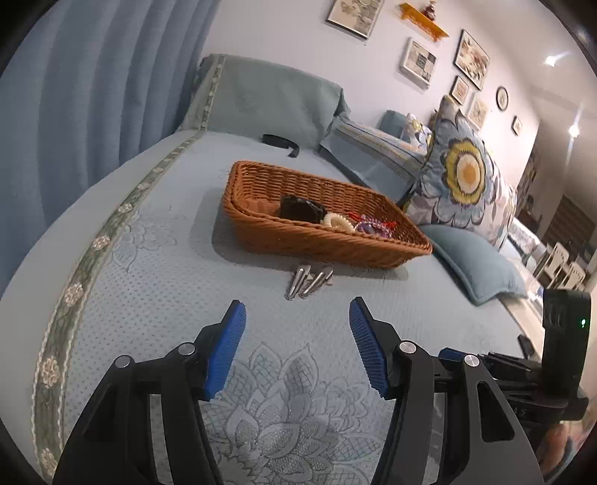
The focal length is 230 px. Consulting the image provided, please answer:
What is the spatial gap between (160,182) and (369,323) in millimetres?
418

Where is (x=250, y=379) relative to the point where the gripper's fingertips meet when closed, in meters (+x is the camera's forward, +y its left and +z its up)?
(0.018, 0.035, -0.064)

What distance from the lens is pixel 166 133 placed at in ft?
2.725

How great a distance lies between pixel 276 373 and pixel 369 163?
80.0cm

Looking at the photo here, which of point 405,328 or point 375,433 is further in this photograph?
point 405,328

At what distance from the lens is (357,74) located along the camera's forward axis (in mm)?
1135

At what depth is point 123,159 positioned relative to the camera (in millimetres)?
533

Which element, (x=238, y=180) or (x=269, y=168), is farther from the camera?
(x=269, y=168)

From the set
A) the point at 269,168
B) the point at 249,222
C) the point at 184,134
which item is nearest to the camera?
the point at 249,222

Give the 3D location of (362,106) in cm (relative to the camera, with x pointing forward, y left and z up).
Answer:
(128.3, -42.9, 94.0)

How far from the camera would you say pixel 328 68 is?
1094mm

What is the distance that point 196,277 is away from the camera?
212mm

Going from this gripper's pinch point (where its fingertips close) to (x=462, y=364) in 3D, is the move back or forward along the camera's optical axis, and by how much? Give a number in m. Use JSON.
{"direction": "back", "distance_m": 0.069}

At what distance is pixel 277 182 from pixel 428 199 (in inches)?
15.42

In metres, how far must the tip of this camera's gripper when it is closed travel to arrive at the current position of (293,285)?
0.111

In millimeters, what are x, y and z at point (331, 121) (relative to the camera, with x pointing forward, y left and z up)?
(1150, -188, 708)

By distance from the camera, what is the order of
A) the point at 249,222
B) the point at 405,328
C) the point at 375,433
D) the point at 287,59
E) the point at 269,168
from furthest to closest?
the point at 287,59 > the point at 269,168 > the point at 405,328 > the point at 249,222 > the point at 375,433

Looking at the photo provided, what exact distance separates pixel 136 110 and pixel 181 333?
72.9 centimetres

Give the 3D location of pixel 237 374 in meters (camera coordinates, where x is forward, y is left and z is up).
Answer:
(0.149, 0.046, -0.095)

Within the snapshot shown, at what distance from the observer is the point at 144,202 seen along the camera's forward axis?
0.958ft

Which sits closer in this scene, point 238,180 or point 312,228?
point 312,228

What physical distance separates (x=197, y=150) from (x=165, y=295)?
54.7 centimetres

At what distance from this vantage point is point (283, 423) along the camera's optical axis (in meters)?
0.127

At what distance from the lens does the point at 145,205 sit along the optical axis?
0.943 ft

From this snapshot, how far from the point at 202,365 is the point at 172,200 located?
0.319 meters

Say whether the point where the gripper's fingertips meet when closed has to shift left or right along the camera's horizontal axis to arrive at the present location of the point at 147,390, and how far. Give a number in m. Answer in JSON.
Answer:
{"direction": "left", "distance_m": 0.054}

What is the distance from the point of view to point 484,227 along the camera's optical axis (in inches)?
21.68
